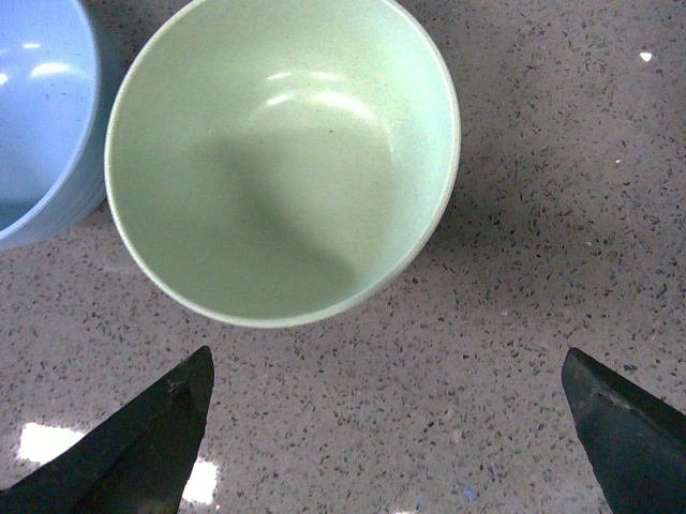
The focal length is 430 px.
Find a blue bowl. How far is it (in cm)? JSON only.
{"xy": [38, 107], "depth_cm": 23.8}
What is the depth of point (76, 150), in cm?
16.4
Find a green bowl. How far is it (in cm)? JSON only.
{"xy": [280, 161], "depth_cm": 20.9}
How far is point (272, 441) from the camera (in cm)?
19.8
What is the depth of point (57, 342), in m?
0.222
